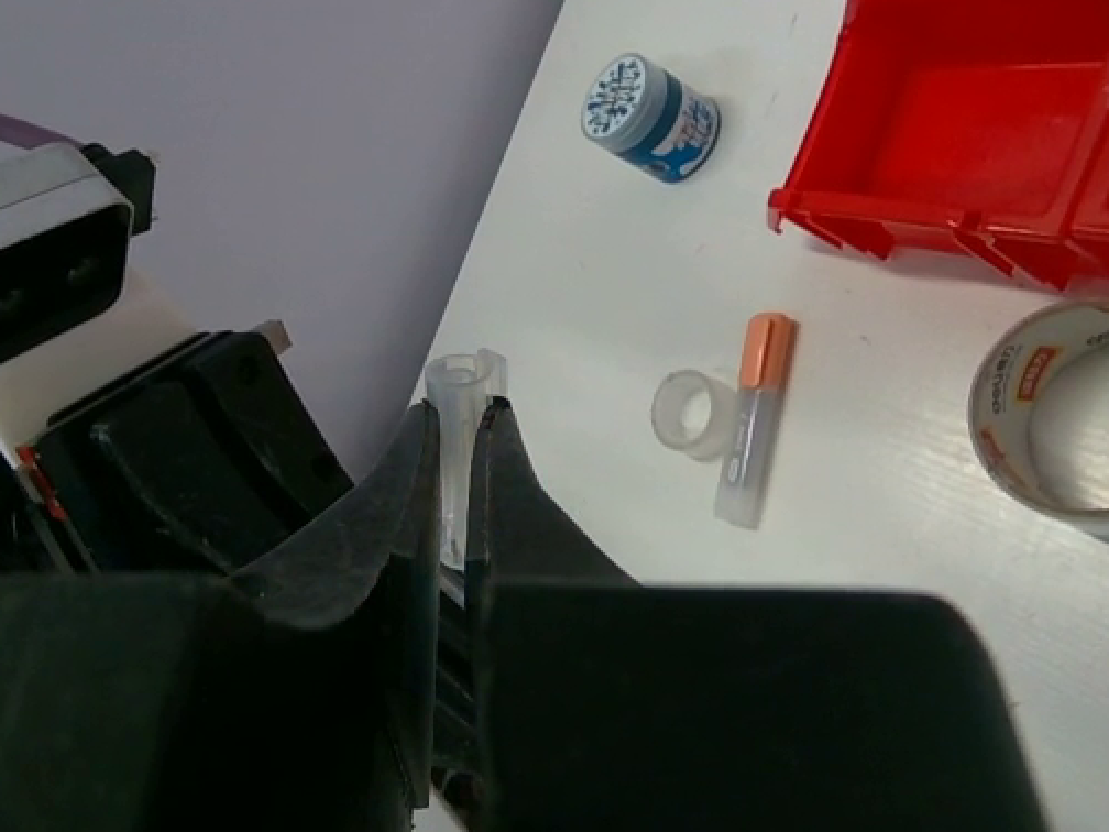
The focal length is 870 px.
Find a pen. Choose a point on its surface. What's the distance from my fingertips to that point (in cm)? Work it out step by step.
Where the fingertips would meet: pixel (462, 428), depth ≈ 14.9 cm
Pen: pixel (773, 329), depth ≈ 47.7 cm
Ahead = object depth − fingertip depth = 47.7 − 14.9 = 32.8 cm
Right of the fingertips ≈ 15.9 cm
Down from the fingertips ≈ -1.2 cm
Total distance = √(ahead² + right² + down²) = √(32.8² + 15.9² + (-1.2)²) = 36.5 cm
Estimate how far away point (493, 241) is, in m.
0.78
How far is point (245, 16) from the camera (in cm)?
72.9
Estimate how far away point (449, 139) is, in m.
0.84
